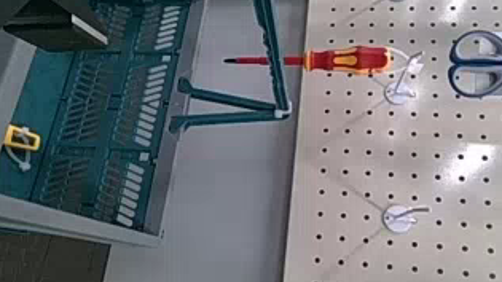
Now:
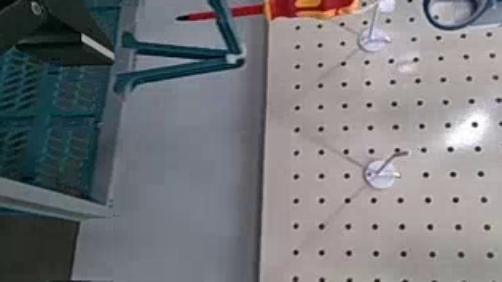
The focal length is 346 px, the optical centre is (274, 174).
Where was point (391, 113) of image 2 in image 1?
[410, 163]
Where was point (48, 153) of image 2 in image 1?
[106, 183]
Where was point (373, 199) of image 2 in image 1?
[389, 241]
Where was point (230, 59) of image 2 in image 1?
[277, 114]
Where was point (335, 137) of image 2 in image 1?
[358, 181]
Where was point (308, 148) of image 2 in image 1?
[332, 189]
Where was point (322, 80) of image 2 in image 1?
[349, 126]
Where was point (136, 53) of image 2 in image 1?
[190, 97]
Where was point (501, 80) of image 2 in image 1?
out of view
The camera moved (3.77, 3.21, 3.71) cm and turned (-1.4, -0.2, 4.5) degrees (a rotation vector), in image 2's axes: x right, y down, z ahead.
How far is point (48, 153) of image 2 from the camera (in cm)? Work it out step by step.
In image 1: (106, 183)
Lens distortion: small
Corrected for the turn = (106, 183) rotated by (1.4, 0.2, -4.5) degrees = (109, 188)
Parallax in x = 109 - 48 = 61 px
Pixels from centre = 109 - 274 = -165 px
Depth = (focal length × move right - pixels from centre × move ahead) / parallax = (346 × 3.77 - (-165) × 3.71) / 61 = (1304.42 - (-612.15)) / 61 = 1916.57 / 61 = 31.4 cm
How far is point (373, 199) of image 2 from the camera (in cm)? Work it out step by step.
In image 1: (389, 241)
Lens distortion: small
Corrected for the turn = (389, 241) rotated by (1.4, 0.2, -4.5) degrees = (394, 223)
Parallax in y = 223 - 199 = 24 px
Pixels from centre = 223 - 174 = 49 px
Depth = (focal length × move down - pixels from centre × move ahead) / parallax = (346 × 3.21 - 49 × 3.71) / 24 = (1110.66 - 181.79) / 24 = 928.87 / 24 = 38.7 cm
